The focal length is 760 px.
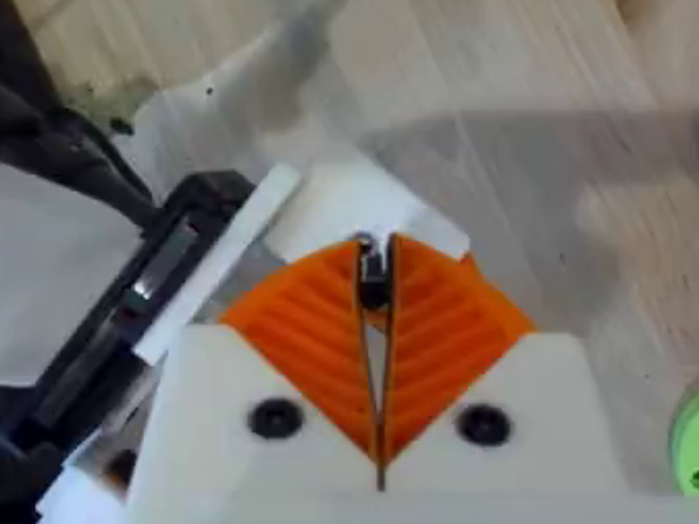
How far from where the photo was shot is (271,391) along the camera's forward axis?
14.8cm

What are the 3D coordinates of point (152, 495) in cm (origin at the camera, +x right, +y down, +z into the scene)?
(-3.1, 3.7, 12.4)

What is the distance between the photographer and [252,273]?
22.7 centimetres

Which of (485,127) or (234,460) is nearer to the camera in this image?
(234,460)

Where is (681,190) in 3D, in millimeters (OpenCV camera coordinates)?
(167, -36, 378)

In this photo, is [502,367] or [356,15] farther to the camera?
[356,15]

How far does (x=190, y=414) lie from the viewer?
0.462ft

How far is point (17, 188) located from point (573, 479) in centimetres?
14.0

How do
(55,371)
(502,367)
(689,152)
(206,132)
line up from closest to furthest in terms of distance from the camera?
(502,367), (55,371), (689,152), (206,132)

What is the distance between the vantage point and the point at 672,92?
37.1 cm

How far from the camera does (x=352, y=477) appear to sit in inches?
4.99

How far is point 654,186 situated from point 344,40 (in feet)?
0.572

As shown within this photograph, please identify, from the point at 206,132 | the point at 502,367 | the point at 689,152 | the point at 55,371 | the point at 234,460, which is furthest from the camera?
the point at 206,132

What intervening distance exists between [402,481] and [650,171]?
0.988 ft

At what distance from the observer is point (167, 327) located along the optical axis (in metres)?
0.222

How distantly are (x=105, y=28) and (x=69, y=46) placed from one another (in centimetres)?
2.3

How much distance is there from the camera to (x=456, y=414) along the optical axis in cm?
14.1

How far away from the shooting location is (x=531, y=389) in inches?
5.77

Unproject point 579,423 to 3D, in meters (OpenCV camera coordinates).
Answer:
(0.042, 0.029, 0.139)

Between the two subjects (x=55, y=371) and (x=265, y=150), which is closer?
(x=55, y=371)

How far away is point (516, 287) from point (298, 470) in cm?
28.9

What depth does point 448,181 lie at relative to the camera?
1.295 feet
